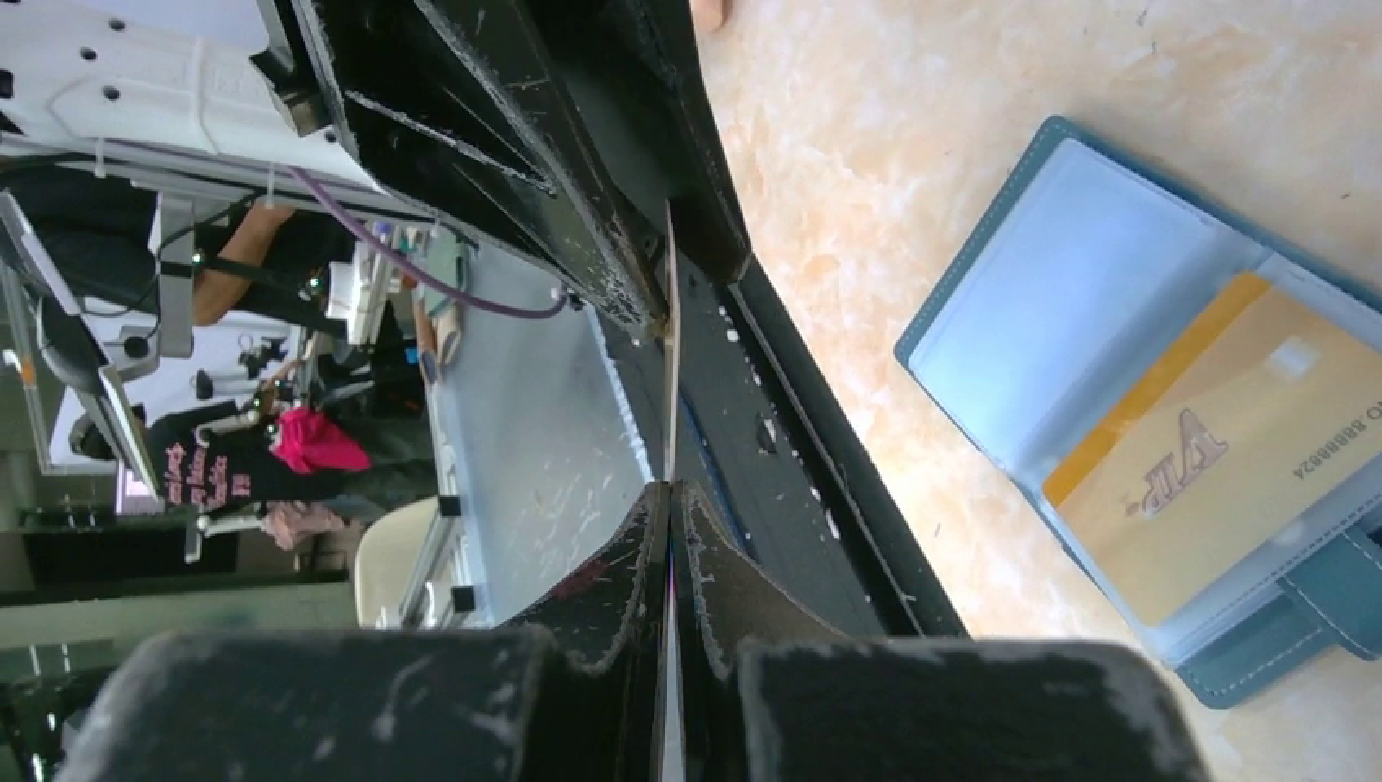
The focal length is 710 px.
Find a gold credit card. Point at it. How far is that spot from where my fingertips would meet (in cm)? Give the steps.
Where the fingertips would meet: at (672, 493), depth ≈ 14.9 cm
Gold credit card: at (1241, 430), depth ≈ 17.8 cm
Ahead = object depth − fingertip depth = 17.8 − 14.9 = 2.9 cm
Right of the fingertips ≈ 14.4 cm
Down from the fingertips ≈ -1.1 cm
Straight-line distance = √(ahead² + right² + down²) = √(2.9² + 14.4² + (-1.1)²) = 14.7 cm
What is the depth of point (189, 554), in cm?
459.0
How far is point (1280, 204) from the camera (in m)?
0.187
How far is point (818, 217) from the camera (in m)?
0.342
